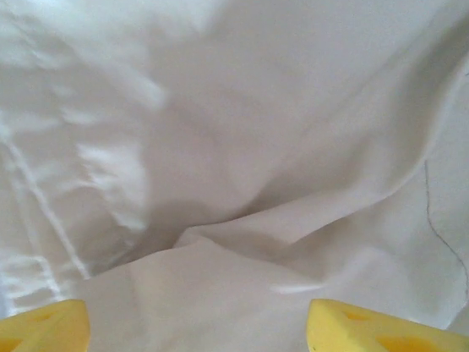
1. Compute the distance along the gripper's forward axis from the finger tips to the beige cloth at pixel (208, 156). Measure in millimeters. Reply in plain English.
Measured along the approach axis, the fingertips are short of the beige cloth at pixel (208, 156) by 68 millimeters.
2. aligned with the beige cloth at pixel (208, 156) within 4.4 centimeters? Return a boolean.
true
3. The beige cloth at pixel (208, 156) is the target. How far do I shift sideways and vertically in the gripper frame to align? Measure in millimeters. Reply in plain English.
In the gripper frame, pointing the fingers straight at the beige cloth at pixel (208, 156) calls for a shift of 5 millimeters to the right and 23 millimeters up.
